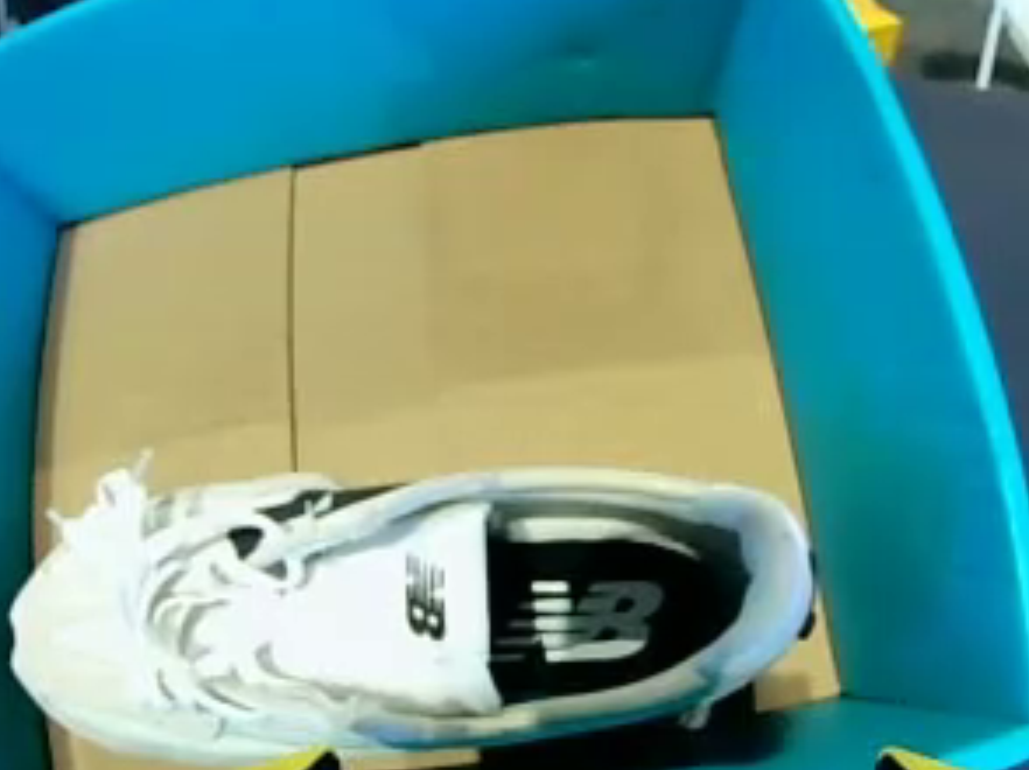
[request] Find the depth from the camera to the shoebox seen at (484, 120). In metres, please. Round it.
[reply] About 0.32 m
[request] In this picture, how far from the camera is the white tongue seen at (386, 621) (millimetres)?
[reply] About 180 mm
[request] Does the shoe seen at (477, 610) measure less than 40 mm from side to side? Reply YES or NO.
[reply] NO
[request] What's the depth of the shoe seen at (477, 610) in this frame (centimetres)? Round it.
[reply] About 18 cm
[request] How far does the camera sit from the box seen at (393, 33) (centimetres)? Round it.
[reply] About 25 cm
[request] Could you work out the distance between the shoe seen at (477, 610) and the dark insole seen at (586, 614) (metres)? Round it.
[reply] About 0.07 m
